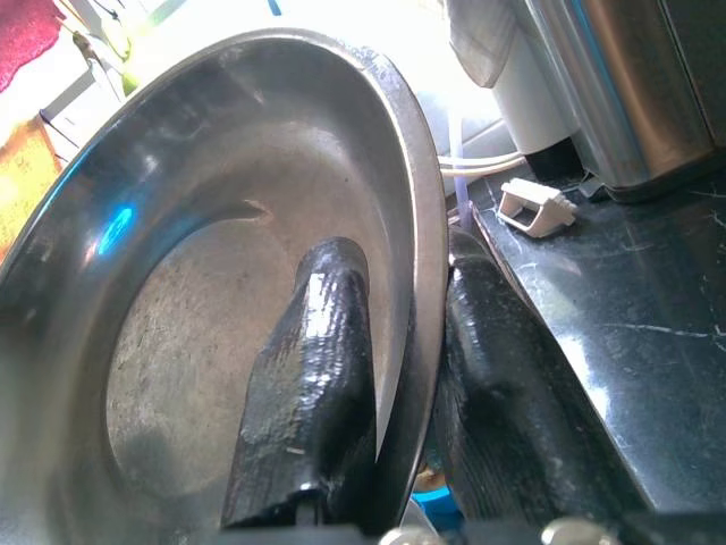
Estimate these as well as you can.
**the spot at pixel x=266, y=383 or the spot at pixel x=598, y=61 nearer to camera
Format: JSON**
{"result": "spot at pixel x=266, y=383"}

**how much farther is the spot at pixel x=674, y=310 compared to the spot at pixel x=710, y=481
In meters, please. Format: JSON**
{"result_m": 0.068}

**I want to know how far the spot at pixel x=488, y=305 is from the camera. In meters, please. Format: JSON**
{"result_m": 0.065}

**Estimate the real-world distance between the spot at pixel x=266, y=383 and the spot at pixel x=354, y=206. In meters, please. Format: JSON**
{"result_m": 0.079}

**Estimate depth: the spot at pixel x=554, y=64. In meters, please. Format: JSON**
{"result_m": 0.307}

